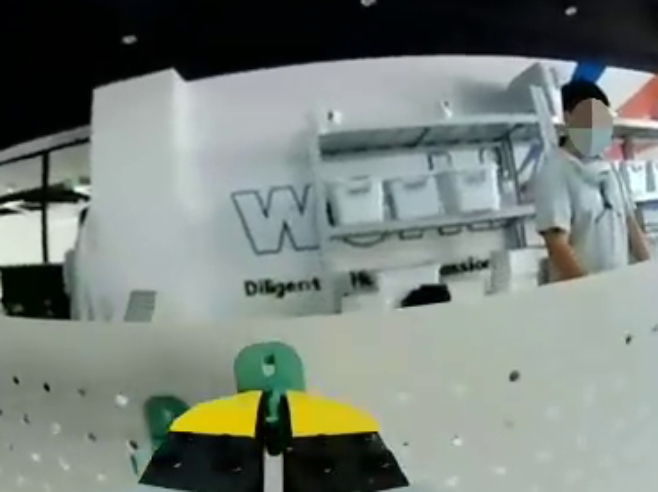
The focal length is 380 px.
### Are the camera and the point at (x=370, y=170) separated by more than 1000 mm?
yes

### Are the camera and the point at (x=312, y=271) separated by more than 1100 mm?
yes

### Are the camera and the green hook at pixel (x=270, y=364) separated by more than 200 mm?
no

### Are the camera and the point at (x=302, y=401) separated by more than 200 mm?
no

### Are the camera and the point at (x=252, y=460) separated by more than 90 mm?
no

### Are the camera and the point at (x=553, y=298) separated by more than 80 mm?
yes

